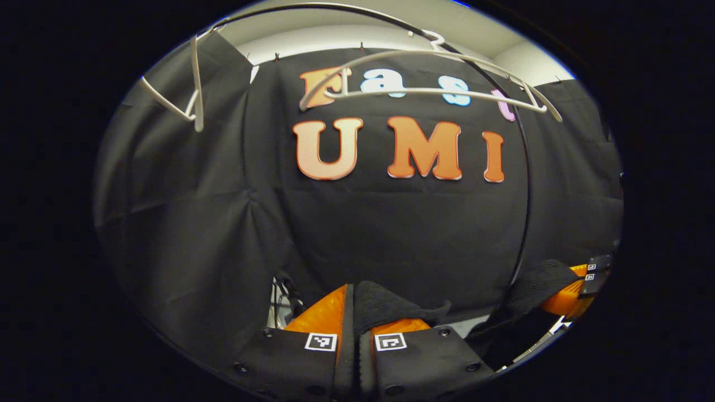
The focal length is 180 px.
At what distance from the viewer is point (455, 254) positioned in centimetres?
72.6

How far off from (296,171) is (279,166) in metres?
0.109

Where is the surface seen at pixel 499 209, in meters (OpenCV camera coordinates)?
(0.675, 0.030, 0.651)

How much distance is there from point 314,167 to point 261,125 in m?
0.407

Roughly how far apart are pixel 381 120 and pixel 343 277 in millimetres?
815

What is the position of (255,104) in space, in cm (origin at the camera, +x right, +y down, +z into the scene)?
(-54.0, -60.5, 69.6)

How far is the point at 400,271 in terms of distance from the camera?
29.53 inches

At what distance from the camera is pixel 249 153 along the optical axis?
0.723 metres

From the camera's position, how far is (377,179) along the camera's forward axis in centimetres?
71.5

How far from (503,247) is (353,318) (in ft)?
3.112

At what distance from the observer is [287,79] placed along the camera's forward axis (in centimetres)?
68.1

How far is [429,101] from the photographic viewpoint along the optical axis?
2.134ft

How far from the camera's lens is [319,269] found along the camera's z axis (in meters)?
0.786

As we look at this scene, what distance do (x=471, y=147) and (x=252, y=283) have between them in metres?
1.224

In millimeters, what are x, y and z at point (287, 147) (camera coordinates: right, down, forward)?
(-326, -306, 762)

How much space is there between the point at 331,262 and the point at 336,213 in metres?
0.266

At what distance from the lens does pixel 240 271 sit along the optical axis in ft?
1.951

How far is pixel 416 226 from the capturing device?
0.720 meters
